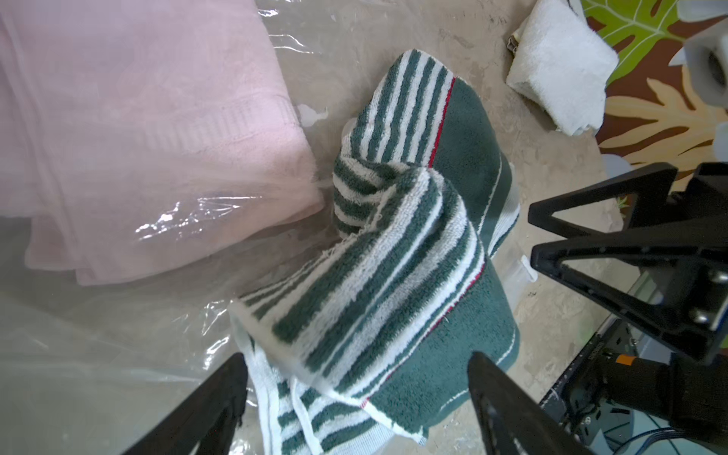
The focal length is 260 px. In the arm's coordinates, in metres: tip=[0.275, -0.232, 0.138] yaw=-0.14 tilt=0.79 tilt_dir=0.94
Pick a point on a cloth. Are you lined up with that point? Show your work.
Cloth: at (342, 326)
Where the gripper would land, going straight down: (336, 349)
Error right in the image ≈ 0.003 m
Error up in the image ≈ 0.010 m
Image right, in the arm's axes = (cos(yaw), sin(yaw)) = (cos(-0.14), sin(-0.14)) = (0.990, -0.140)
Image up, in the arm's axes = (-sin(yaw), cos(yaw)) = (0.140, 0.990)
Move = error right · image right + error up · image up = 0.003 · (0.990, -0.140) + 0.010 · (0.140, 0.990) = (0.004, 0.009) m
Goal = tip + move = (0.275, -0.232) + (0.004, 0.009) = (0.279, -0.223) m
Distance to move = √(0.004² + 0.009²) = 0.010 m
Lined up (within 0.02 m)? 0.010 < 0.02, so yes
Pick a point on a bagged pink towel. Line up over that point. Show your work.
Bagged pink towel: at (122, 86)
Where the gripper would land, going straight down: (336, 349)
Error right in the image ≈ -0.119 m
Error up in the image ≈ 0.139 m
Image right, in the arm's axes = (cos(yaw), sin(yaw)) = (cos(-0.14), sin(-0.14)) = (0.990, -0.140)
Image up, in the arm's axes = (-sin(yaw), cos(yaw)) = (0.140, 0.990)
Move = error right · image right + error up · image up = -0.119 · (0.990, -0.140) + 0.139 · (0.140, 0.990) = (-0.098, 0.154) m
Goal = tip + move = (0.275, -0.232) + (-0.098, 0.154) = (0.177, -0.078) m
Distance to move = √((-0.098)² + 0.154²) = 0.183 m
Lined up before the move (within 0.02 m)? 0.183 ≥ 0.02, so no
